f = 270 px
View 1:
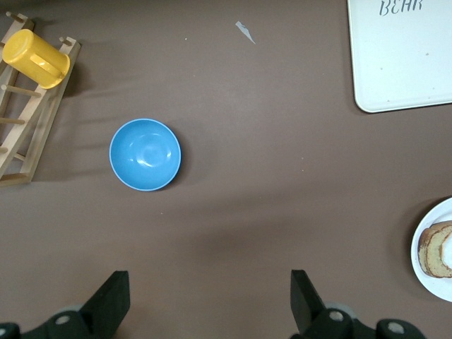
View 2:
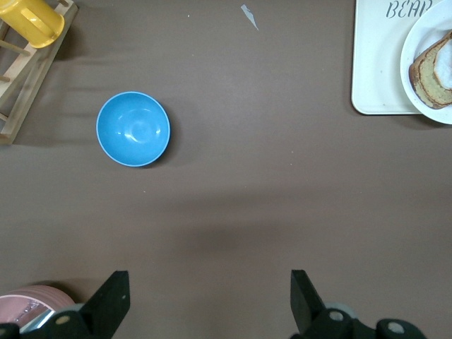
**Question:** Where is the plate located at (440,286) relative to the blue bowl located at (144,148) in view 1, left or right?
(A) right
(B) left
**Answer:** A

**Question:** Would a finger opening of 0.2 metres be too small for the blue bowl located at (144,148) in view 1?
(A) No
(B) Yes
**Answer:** A

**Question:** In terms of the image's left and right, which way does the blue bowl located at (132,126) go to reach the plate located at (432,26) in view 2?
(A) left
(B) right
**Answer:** B

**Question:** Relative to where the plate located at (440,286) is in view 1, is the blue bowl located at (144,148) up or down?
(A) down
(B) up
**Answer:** B

